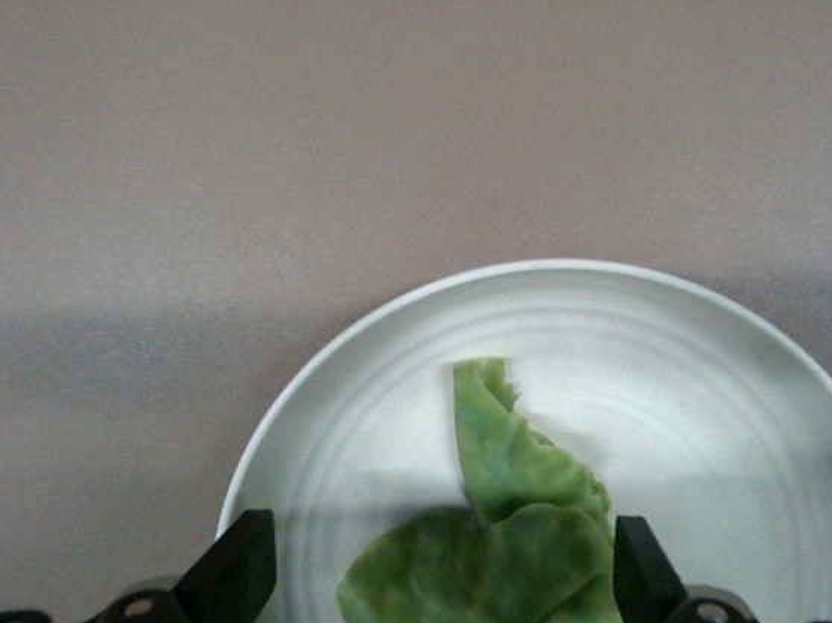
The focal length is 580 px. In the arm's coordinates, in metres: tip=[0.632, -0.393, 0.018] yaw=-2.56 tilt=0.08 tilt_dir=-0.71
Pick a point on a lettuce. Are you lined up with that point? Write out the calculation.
Lettuce: pixel (501, 562)
Going straight down, the gripper lands at: (449, 523)
Offset right in the picture ≈ 0.015 m
Offset up in the picture ≈ -0.008 m
Picture right, in the arm's axes = (cos(yaw), sin(yaw)) = (cos(-2.56), sin(-2.56)) = (-0.836, -0.549)
Picture up, in the arm's axes = (-sin(yaw), cos(yaw)) = (0.549, -0.836)
Move = offset right × picture right + offset up × picture up = 0.015 × (-0.836, -0.549) + (-0.008) × (0.549, -0.836) = (-0.017, -0.002) m
Target = tip + move = (0.632, -0.393) + (-0.017, -0.002) = (0.615, -0.395) m
Distance to move = √((-0.017)² + (-0.002)²) = 0.017 m
Lined up (within 0.02 m)? 0.017 < 0.02, so yes
